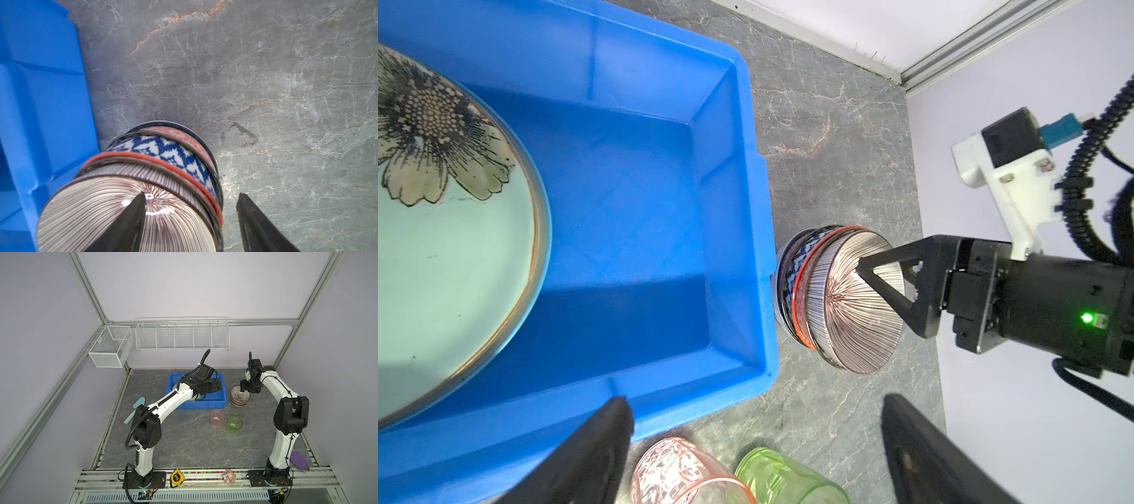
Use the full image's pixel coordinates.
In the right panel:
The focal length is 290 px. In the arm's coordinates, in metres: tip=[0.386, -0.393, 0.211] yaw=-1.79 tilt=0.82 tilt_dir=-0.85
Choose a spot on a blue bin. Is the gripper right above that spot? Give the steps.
Blue bin: at (646, 198)
Going straight down, the gripper lands at: (633, 347)
Error right in the picture ~ 0.003 m
Error up in the picture ~ 0.124 m
Picture right, in the arm's axes = (cos(yaw), sin(yaw)) = (cos(-1.79), sin(-1.79)) = (-0.217, -0.976)
Picture up, in the arm's axes = (-sin(yaw), cos(yaw)) = (0.976, -0.217)
Move = error right * picture right + error up * picture up = 0.003 * (-0.217, -0.976) + 0.124 * (0.976, -0.217) = (0.120, -0.030) m
Goal = tip + move = (0.386, -0.393) + (0.120, -0.030) = (0.506, -0.423) m
Distance to move = sqrt(0.120**2 + (-0.030)**2) = 0.124 m
Lined up (within 0.02 m)? 0.124 >= 0.02, so no
